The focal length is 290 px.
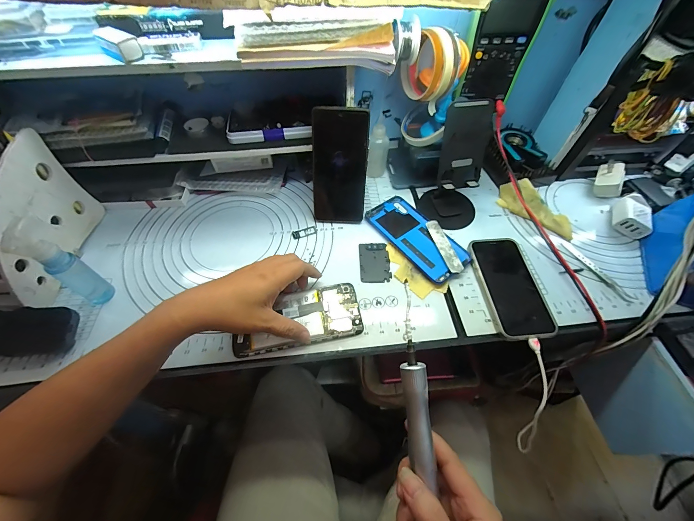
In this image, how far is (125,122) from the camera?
384 mm

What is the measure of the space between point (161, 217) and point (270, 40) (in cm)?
31.2

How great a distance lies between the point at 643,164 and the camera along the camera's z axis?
0.54 metres

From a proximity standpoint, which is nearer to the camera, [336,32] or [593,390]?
[336,32]

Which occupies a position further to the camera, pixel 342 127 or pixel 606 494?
pixel 606 494

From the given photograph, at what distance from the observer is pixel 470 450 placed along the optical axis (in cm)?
54.6

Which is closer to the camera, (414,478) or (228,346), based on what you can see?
(414,478)

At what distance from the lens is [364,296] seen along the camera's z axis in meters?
0.40

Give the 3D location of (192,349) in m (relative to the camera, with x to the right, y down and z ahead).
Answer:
(-0.189, 0.109, 0.359)

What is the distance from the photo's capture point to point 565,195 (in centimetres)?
51.3

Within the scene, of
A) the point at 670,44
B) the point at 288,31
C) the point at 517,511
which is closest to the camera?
the point at 288,31

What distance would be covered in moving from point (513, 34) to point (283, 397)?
2.302ft

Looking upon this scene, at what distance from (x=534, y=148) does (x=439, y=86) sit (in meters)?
0.24

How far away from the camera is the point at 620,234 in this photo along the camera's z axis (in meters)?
0.47

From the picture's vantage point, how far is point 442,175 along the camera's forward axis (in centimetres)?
42.5

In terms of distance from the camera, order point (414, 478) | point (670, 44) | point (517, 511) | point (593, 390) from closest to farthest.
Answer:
point (414, 478) < point (670, 44) < point (593, 390) < point (517, 511)

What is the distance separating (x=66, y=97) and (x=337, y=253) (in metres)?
0.42

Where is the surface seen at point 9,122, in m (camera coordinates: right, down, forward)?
(-0.421, -0.172, 0.368)

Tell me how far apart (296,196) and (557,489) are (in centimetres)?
113.4

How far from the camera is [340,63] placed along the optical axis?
1.097ft

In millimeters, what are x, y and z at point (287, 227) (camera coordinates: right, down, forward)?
(-93, -52, 462)

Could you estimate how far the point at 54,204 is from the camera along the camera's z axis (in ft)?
1.26

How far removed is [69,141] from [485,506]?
603mm
